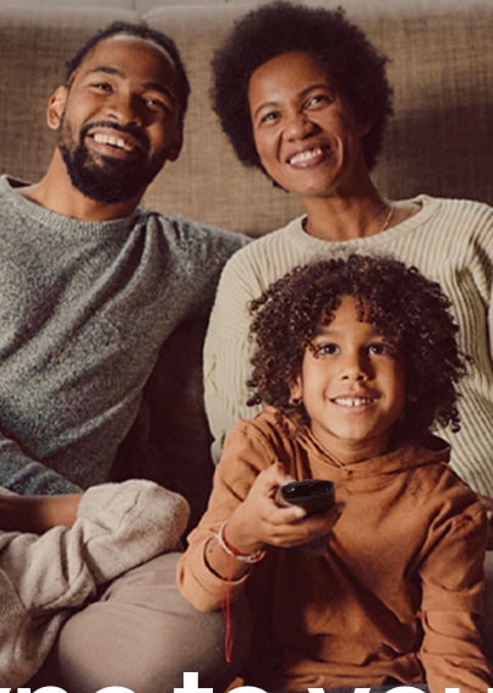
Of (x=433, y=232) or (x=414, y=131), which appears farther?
(x=414, y=131)

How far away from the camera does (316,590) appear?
1113mm

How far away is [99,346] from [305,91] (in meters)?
0.37

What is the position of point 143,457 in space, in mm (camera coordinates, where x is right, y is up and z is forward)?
(-120, -130, 1491)

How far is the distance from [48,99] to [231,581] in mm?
941

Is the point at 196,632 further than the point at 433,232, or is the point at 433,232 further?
the point at 433,232

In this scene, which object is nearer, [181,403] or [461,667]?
[461,667]

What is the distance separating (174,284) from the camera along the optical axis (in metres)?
1.49

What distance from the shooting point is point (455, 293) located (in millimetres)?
1364

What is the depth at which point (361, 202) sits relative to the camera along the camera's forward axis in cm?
145

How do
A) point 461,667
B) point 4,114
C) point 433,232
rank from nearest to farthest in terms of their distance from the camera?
point 461,667, point 433,232, point 4,114

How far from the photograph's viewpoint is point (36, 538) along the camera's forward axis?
121cm

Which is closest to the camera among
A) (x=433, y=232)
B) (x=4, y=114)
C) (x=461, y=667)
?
(x=461, y=667)

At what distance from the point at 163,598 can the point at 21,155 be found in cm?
86

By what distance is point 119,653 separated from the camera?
43.7 inches

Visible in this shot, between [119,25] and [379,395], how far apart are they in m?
0.74

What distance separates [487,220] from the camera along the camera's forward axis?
1409 mm

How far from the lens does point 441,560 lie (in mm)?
1085

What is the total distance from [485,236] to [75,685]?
2.13 feet

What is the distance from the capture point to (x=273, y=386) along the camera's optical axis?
46.3 inches

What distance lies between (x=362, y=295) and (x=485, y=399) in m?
0.29

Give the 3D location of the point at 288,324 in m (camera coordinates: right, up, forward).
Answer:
(0.04, 0.02, 1.16)

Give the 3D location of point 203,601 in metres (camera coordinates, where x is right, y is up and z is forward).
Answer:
(-0.04, -0.22, 1.09)
